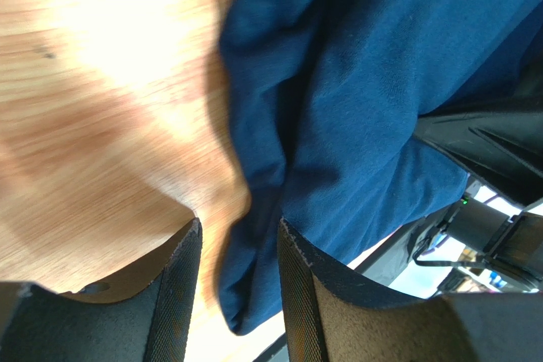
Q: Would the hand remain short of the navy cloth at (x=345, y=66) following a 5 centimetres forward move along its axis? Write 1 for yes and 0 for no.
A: 0
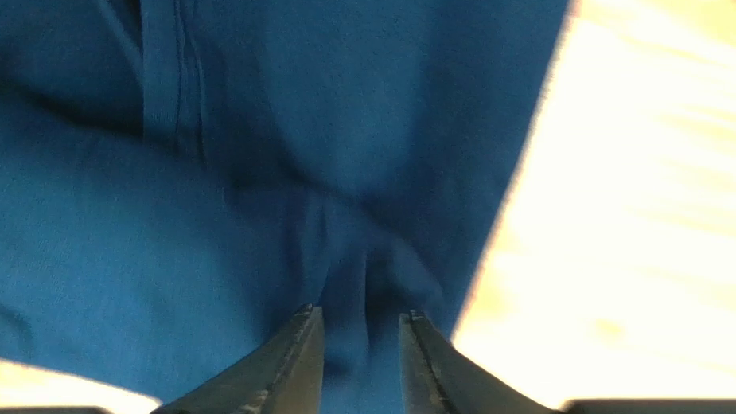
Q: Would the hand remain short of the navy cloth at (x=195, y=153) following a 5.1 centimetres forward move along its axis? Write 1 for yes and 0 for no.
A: 0
